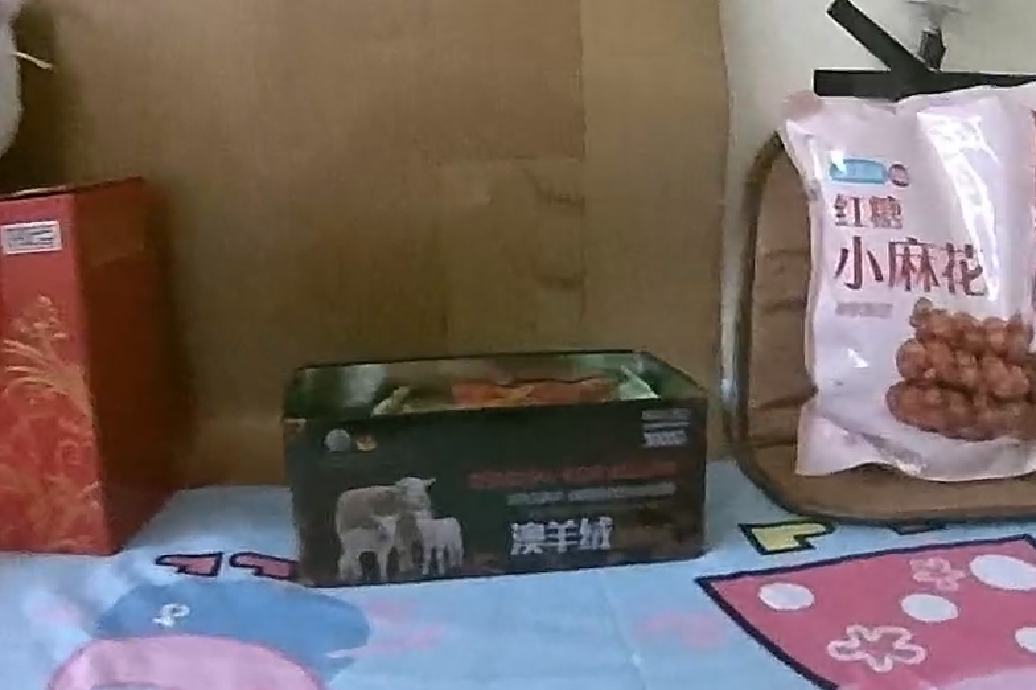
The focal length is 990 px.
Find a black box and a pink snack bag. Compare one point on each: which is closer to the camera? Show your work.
Black box: at (523, 461), depth: about 45.6 cm
Pink snack bag: at (950, 212), depth: about 51.0 cm
Comparison: 45.6 < 51.0
Answer: black box
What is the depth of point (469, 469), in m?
0.456
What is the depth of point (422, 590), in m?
0.457
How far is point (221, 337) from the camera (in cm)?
60.5
